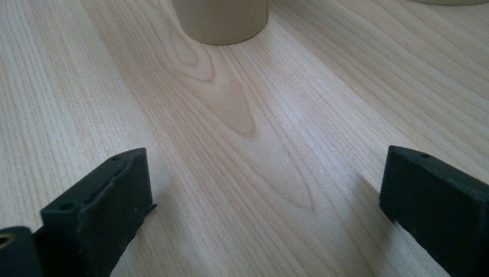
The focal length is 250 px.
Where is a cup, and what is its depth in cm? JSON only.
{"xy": [220, 20], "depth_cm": 12.2}
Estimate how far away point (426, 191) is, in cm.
6.6
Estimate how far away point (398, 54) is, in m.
0.13
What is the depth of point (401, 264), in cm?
8.6
